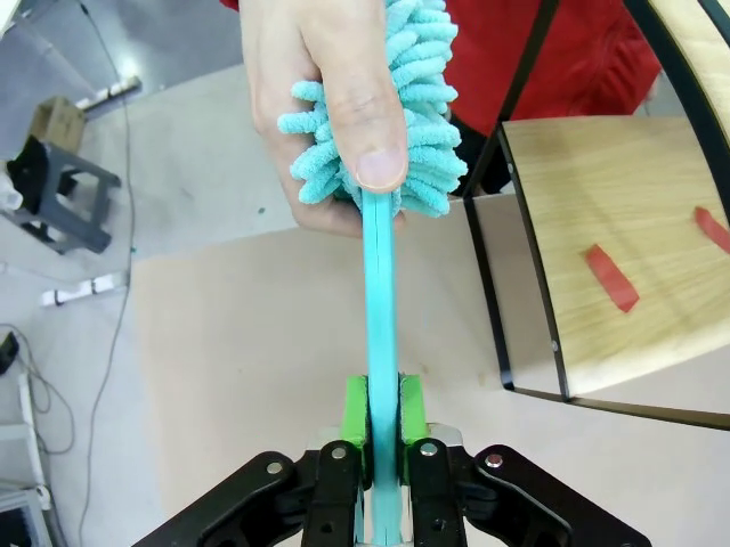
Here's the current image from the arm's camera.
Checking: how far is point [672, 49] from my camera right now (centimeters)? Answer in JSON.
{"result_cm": 9.2}
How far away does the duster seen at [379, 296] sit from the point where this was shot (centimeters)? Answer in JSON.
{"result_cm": 13.1}
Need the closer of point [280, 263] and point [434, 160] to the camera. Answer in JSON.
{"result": "point [434, 160]"}
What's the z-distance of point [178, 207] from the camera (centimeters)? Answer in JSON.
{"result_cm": 144.6}
